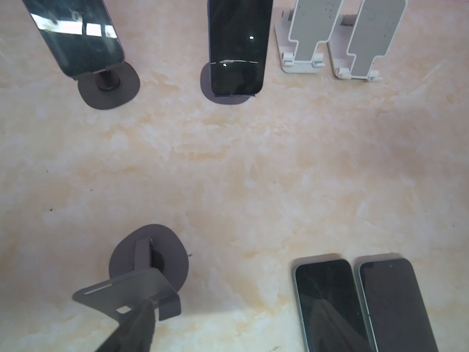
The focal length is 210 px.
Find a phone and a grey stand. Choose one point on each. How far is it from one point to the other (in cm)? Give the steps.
Phone: at (238, 19), depth ≈ 23.4 cm
Grey stand: at (149, 260), depth ≈ 21.8 cm
Difference across the image ≈ 25.9 cm
Depth difference = 23.4 - 21.8 = 1.6 cm
Total distance = sqrt(difference across the image^2 + depth difference^2) = sqrt(25.9^2 + 1.6^2) = 25.9 cm
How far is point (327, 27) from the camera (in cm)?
31.0
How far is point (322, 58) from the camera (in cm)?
36.7
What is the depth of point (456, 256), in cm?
28.0
